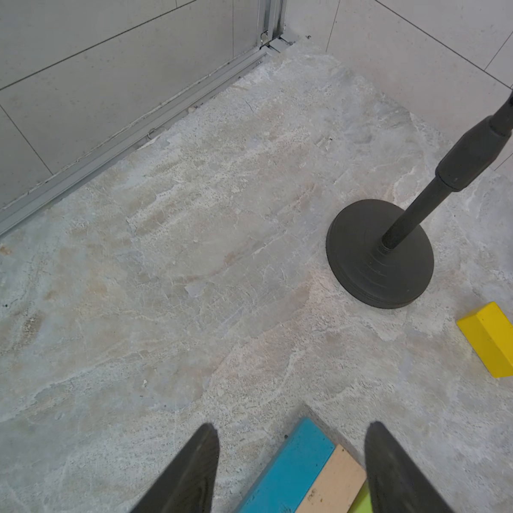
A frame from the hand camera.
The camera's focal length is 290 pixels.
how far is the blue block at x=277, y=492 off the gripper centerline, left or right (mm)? left 10
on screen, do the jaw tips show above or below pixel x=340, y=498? Above.
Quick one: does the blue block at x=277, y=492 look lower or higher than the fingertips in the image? Lower.
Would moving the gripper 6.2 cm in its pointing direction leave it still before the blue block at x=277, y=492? No.
